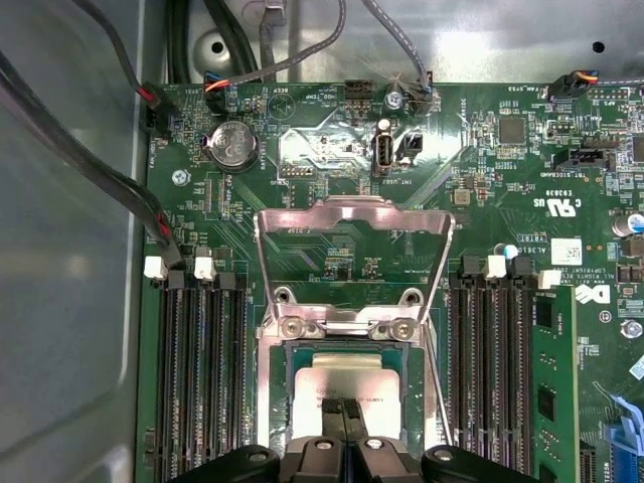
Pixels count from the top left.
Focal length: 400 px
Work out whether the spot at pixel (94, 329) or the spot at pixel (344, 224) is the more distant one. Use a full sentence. Comparing the spot at pixel (344, 224) and the spot at pixel (94, 329), the more distant object is the spot at pixel (344, 224).
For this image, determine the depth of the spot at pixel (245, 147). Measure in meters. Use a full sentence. The spot at pixel (245, 147) is at a depth of 0.172 metres.
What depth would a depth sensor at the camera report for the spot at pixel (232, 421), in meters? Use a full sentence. The spot at pixel (232, 421) is at a depth of 0.169 metres.
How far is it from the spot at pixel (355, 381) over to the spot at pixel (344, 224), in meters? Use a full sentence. The spot at pixel (355, 381) and the spot at pixel (344, 224) sit about 0.066 metres from each other.
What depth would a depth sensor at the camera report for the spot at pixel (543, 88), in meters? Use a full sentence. The distance from the camera to the spot at pixel (543, 88) is 0.176 metres.
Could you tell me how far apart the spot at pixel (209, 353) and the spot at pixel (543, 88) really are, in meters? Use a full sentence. The straight-line distance between the spot at pixel (209, 353) and the spot at pixel (543, 88) is 0.188 metres.
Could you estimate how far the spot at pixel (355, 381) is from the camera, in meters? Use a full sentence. In this image, the depth of the spot at pixel (355, 381) is roughly 0.162 metres.
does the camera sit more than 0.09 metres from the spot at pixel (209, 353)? yes
